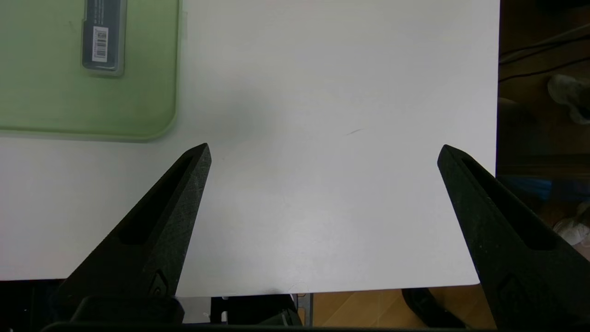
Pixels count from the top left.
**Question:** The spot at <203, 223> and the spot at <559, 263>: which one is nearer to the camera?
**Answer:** The spot at <559, 263>.

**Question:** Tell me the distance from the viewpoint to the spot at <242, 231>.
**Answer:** 13.1 in.

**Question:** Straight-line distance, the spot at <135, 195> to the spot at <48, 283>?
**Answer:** 8.0 in.

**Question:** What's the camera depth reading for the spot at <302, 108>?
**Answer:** 13.7 in.

